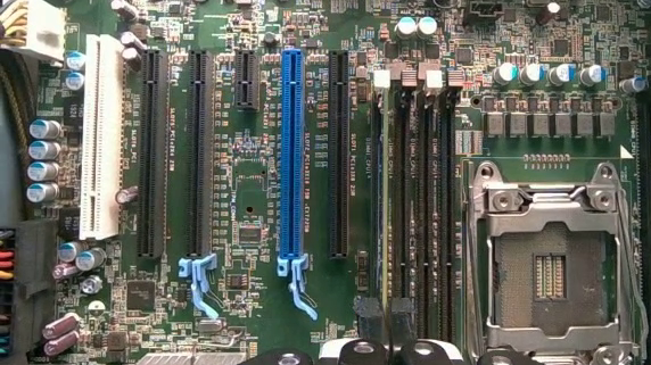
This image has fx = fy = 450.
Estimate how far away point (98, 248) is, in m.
0.20
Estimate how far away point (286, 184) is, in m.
0.20
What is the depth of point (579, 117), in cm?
20.5
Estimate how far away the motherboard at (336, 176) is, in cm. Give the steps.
Real span: about 27.4 cm
Edges: (37, 180), (643, 173)
Apparent span = sqrt((643 - 37)^2 + (180 - 173)^2) = 606 px
Depth = focal length * real span / apparent span = 450 * 27.4 / 606 = 20.3 cm
